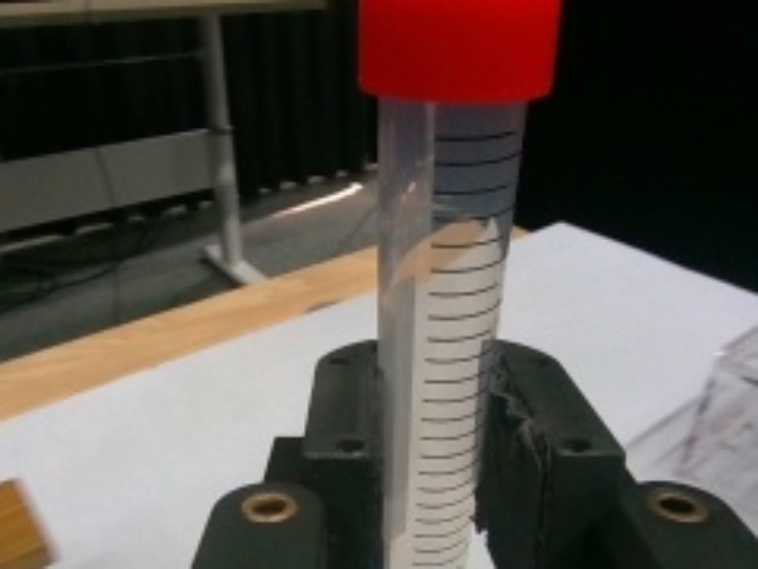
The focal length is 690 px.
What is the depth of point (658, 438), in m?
0.370
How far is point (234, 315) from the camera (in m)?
0.518
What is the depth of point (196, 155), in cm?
175.9
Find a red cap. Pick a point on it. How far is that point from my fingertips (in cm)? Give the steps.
Where the fingertips would meet: at (426, 423), depth: about 11.4 cm
Red cap: at (448, 51), depth: about 6.2 cm
Forward = object depth - fingertip depth = 6.2 - 11.4 = -5.2 cm
Right of the fingertips: about -0.2 cm
Down from the fingertips: about -3.7 cm
Straight-line distance = sqrt(forward^2 + right^2 + down^2) = sqrt((-5.2)^2 + (-0.2)^2 + (-3.7)^2) = 6.4 cm
